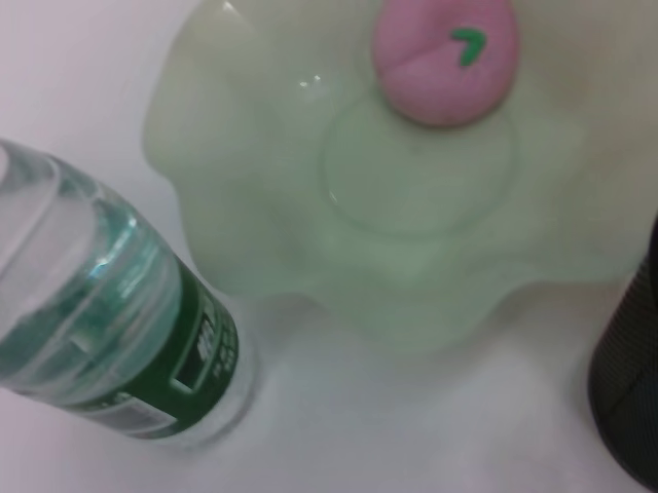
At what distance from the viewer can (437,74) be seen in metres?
0.264

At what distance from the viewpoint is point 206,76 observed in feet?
0.911

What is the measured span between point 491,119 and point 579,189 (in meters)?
0.053

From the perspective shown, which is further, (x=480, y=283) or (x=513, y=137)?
(x=513, y=137)

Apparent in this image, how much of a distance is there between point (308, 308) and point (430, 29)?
0.129m

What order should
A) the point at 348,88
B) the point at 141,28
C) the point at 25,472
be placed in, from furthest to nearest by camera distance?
the point at 141,28
the point at 348,88
the point at 25,472

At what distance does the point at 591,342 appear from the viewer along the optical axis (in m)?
0.237

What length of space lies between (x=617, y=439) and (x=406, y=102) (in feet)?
0.518

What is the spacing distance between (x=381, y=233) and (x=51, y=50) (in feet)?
0.800

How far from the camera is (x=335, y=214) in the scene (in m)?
0.283

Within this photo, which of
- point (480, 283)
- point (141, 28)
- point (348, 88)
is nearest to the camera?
point (480, 283)

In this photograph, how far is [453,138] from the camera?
289 mm

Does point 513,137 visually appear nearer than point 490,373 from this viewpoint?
No

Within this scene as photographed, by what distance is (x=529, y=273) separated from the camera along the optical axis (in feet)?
0.667

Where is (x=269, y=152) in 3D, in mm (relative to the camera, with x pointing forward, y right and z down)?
(294, -31, -45)

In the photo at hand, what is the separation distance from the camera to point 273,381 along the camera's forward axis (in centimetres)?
25.4

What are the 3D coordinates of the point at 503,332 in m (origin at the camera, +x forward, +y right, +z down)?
(0.245, 0.066, 0.033)

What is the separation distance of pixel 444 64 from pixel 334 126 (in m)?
0.064

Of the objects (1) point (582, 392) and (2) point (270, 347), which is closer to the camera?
(1) point (582, 392)

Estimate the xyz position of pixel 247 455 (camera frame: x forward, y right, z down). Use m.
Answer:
(0.242, -0.034, 0.080)

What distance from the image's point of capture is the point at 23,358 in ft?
0.502

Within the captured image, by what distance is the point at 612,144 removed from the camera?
0.857ft

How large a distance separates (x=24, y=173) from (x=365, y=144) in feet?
0.589
